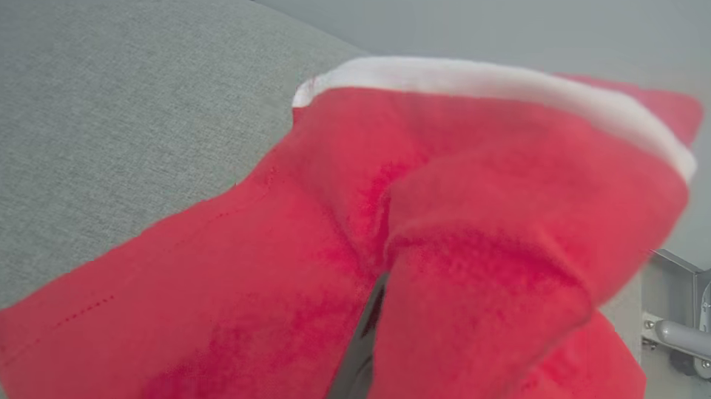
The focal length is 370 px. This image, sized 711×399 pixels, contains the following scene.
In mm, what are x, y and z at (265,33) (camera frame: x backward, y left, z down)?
(-260, 61, -113)

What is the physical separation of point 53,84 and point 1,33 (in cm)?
5.3

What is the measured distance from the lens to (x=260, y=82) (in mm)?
234

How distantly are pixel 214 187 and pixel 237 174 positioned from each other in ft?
0.043

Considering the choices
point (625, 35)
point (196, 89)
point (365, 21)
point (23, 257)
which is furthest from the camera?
point (365, 21)

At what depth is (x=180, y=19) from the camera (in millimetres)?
251

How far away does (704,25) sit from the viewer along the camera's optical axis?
1.061 ft

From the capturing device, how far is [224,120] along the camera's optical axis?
21.4cm

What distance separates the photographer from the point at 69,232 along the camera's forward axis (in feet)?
0.563

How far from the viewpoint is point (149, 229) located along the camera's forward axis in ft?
0.574

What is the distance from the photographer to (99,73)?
216 mm

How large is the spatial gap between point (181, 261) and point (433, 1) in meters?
0.421

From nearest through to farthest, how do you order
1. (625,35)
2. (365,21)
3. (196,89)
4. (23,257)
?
(23,257) < (196,89) < (625,35) < (365,21)

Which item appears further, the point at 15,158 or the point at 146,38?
the point at 146,38

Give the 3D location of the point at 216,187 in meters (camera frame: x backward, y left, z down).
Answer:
(-0.193, 0.070, -0.006)

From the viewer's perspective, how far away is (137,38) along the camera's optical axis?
0.770 ft

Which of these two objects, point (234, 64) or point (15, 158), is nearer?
point (15, 158)

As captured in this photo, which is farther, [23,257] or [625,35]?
[625,35]

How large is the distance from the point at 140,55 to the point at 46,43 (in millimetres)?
49

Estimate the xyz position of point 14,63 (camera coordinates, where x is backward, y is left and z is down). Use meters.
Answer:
(-0.210, 0.182, -0.073)

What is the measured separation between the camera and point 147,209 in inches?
7.15

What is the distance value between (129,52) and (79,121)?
55 mm
